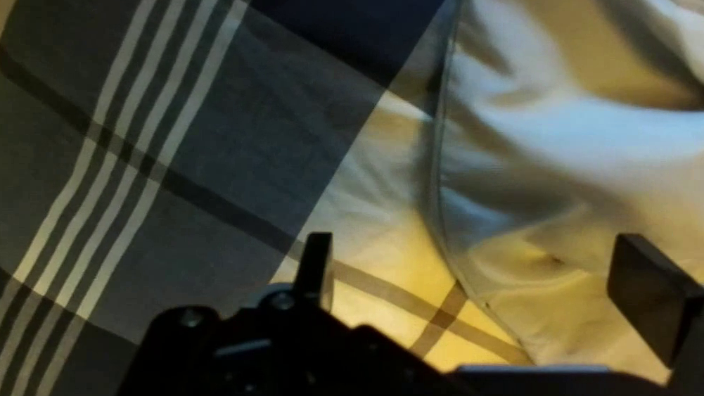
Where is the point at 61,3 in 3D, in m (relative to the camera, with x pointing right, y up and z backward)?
(-0.112, 0.075, -0.205)

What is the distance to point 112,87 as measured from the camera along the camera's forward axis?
211 mm

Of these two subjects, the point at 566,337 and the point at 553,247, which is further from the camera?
the point at 566,337

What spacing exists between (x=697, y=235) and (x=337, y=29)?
152mm

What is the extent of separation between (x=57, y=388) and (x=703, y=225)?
0.284 meters

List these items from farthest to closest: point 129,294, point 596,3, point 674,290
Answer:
point 129,294 → point 596,3 → point 674,290

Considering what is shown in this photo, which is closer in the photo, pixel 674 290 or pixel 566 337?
pixel 674 290

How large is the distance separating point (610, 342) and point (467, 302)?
0.227 ft

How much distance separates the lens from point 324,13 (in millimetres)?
197

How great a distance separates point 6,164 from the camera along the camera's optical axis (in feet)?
0.744

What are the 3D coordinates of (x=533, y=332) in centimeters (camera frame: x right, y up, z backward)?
(8.3, -6.1, -23.2)

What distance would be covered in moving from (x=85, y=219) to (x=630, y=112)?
0.740 feet

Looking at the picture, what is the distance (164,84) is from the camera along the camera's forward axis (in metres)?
0.209

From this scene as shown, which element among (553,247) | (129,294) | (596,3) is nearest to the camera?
(596,3)

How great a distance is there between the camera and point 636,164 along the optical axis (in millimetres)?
179

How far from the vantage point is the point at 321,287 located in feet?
0.420

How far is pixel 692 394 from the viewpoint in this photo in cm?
7.8

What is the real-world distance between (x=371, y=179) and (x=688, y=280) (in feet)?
0.398

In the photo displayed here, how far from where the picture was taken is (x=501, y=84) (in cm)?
18.9

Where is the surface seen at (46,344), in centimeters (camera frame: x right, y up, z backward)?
(-14.1, -6.7, -24.3)

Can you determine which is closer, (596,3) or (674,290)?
(674,290)

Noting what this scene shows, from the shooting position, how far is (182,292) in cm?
23.0

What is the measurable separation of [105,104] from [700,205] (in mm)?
228
